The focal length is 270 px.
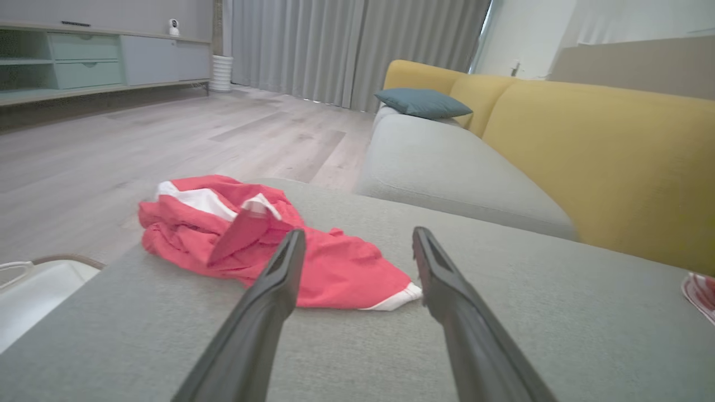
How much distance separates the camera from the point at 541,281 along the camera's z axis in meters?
0.34

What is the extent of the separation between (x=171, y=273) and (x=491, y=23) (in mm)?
3665

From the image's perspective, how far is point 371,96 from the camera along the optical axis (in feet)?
11.65

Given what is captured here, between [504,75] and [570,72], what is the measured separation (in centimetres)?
90.8

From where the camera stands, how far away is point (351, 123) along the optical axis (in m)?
2.81

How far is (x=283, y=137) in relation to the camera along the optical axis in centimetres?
196.9

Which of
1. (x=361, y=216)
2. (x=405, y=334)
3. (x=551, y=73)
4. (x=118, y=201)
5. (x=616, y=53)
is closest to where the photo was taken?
(x=405, y=334)

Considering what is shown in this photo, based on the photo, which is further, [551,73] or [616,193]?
[551,73]

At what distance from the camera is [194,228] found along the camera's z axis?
0.950 feet

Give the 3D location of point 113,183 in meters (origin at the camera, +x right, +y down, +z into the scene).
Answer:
(-0.967, -0.119, 1.043)

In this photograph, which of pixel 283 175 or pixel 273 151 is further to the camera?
pixel 273 151

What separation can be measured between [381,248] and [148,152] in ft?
4.98

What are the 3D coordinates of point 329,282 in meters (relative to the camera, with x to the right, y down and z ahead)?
(-0.028, 0.068, 0.268)

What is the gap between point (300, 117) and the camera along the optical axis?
2593 mm

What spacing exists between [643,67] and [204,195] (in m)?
1.50

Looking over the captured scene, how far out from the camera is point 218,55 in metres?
2.91

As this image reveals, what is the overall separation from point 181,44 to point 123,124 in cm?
99.5

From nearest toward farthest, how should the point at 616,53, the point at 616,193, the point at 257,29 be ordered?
the point at 616,193 < the point at 616,53 < the point at 257,29

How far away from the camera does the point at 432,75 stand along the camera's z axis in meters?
2.60

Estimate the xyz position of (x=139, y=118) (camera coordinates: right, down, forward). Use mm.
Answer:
(-1448, -633, 1755)

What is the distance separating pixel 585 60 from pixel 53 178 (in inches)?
95.10

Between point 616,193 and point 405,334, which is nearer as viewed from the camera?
point 405,334

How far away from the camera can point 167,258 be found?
0.862 feet
